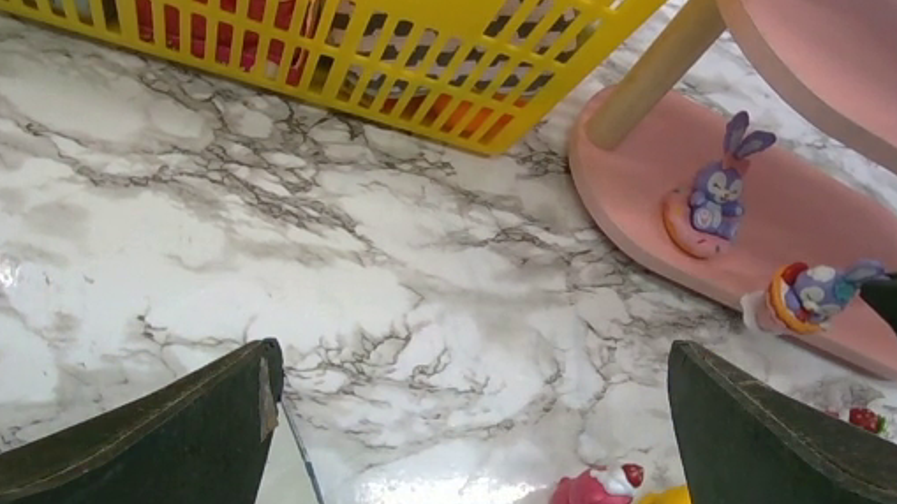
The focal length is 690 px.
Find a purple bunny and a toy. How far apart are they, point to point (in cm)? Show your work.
Purple bunny: pixel (718, 185), depth ≈ 49.1 cm
Toy: pixel (702, 215), depth ≈ 48.9 cm
Difference across the image ≈ 2.5 cm
Depth difference = 49.1 - 48.9 = 0.2 cm
Straight-line distance = √(difference across the image² + depth difference²) = √(2.5² + 0.2²) = 2.5 cm
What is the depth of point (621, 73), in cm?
61.9
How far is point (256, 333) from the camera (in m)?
0.382
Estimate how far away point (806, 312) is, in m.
0.458
